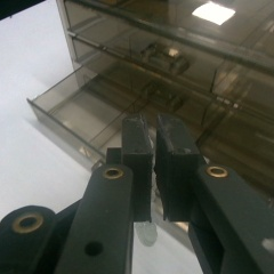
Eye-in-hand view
How far away does the spot at (66, 152) sit from the point where this was shot? -> 22.8cm
Which is farther away in this picture, the bottom drawer at (84, 122) or the spot at (255, 138)? -> The bottom drawer at (84, 122)
What's the extra depth of the spot at (90, 39) beyond the spot at (261, 71)? -> 7.9cm
Check if the spot at (27, 120) is closer to camera than the spot at (210, 263). (yes/no) -> No
Judge whether the spot at (114, 200) lies more than 10cm away from the camera. (yes/no) -> No
I'm wondering how far the bottom drawer at (84, 122) is from the spot at (255, 138). -> 15.6cm
Let me check the distance from the spot at (261, 71) to the spot at (210, 263). -> 11.2cm
